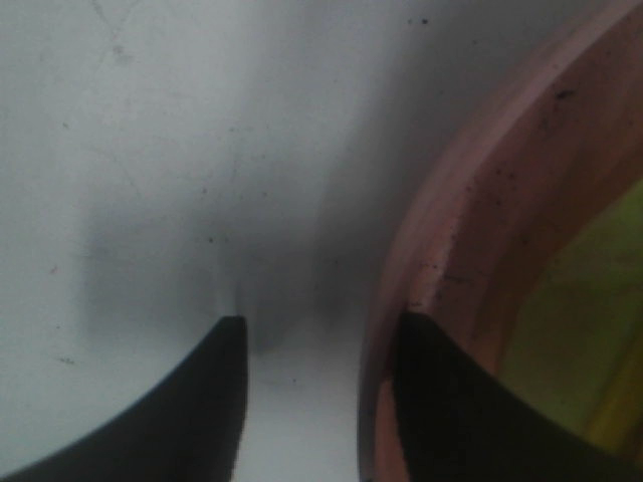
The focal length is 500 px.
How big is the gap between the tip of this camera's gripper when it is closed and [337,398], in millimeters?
26

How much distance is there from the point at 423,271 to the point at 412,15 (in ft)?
0.184

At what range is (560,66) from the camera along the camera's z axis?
0.333ft

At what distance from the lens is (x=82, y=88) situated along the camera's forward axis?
0.108m

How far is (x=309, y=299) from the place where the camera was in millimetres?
128

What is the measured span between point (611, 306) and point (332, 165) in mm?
68

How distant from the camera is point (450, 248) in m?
0.111

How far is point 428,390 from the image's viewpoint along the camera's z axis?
95 mm

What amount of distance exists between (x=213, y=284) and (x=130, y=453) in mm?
61

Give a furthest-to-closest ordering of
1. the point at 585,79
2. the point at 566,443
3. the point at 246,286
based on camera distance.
1. the point at 246,286
2. the point at 585,79
3. the point at 566,443

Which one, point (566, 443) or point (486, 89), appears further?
point (486, 89)

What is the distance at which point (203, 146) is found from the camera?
11.4 centimetres

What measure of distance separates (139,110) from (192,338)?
5.8 centimetres

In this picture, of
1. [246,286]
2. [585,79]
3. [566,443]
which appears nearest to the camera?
[566,443]

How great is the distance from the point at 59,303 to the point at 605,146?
127 millimetres

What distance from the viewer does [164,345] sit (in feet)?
0.423

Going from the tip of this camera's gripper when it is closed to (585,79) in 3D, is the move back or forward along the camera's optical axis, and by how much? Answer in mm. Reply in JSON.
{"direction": "back", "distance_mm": 20}

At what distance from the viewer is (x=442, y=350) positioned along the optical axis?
97 millimetres

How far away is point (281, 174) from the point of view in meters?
0.117

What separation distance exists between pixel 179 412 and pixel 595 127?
94mm

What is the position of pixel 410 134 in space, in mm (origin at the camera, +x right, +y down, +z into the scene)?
(21, -20, 117)

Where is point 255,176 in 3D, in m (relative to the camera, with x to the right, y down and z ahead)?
(-0.015, -0.011, 0.117)

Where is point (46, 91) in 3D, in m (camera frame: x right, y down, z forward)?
(-0.058, -0.027, 0.107)

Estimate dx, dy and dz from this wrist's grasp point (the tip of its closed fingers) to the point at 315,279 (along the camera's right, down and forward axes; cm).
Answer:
(-0.2, -1.7, 0.6)

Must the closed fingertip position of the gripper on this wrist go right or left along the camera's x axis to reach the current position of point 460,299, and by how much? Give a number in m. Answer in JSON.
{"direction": "right", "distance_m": 0.031}
